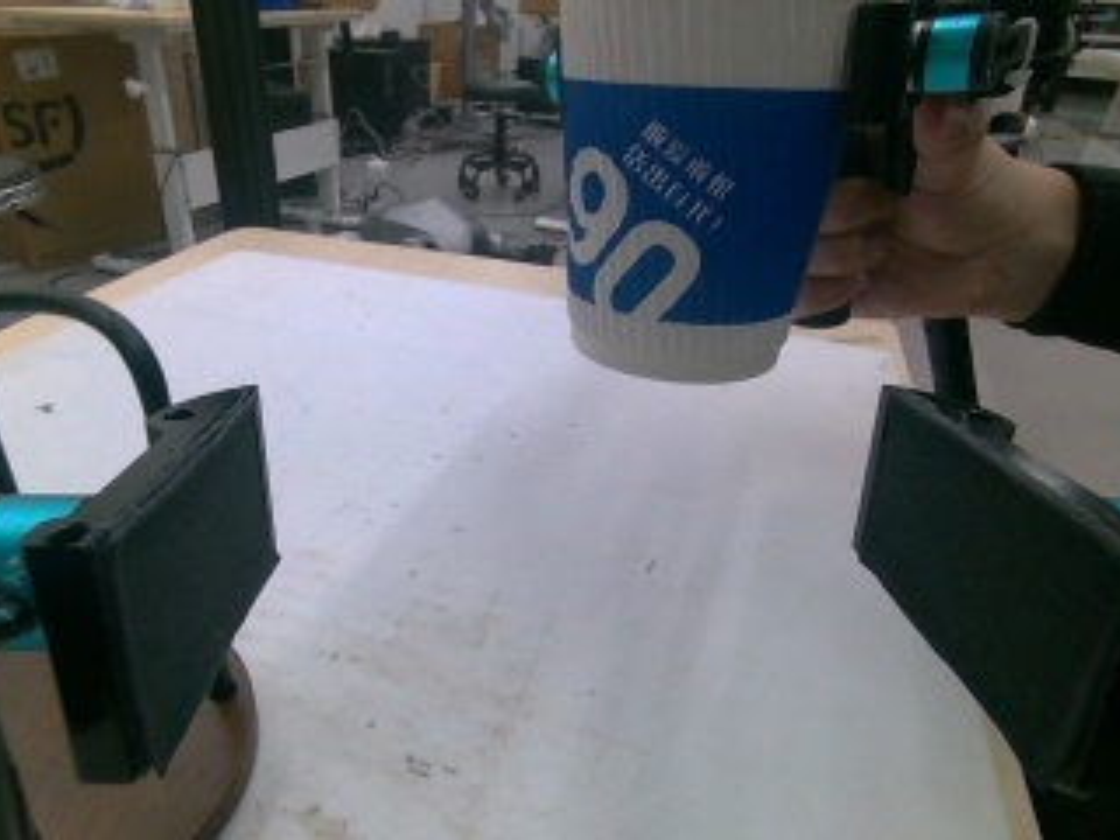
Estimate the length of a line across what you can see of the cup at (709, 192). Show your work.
Real size ≈ 5.9 cm
Endpoints: (568, 192), (827, 192)
Apparent size = 827 - 568 = 259 px
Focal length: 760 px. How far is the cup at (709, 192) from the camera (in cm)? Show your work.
Distance = focal length * real size / apparent size = 760 * 5.9 / 259 = 17.3 cm
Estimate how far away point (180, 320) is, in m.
0.497
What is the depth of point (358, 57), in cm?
381.4
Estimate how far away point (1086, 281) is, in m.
0.287
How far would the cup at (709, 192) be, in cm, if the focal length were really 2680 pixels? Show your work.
Distance = focal length * real size / apparent size = 2680 * 5.9 / 259 = 61.1 cm
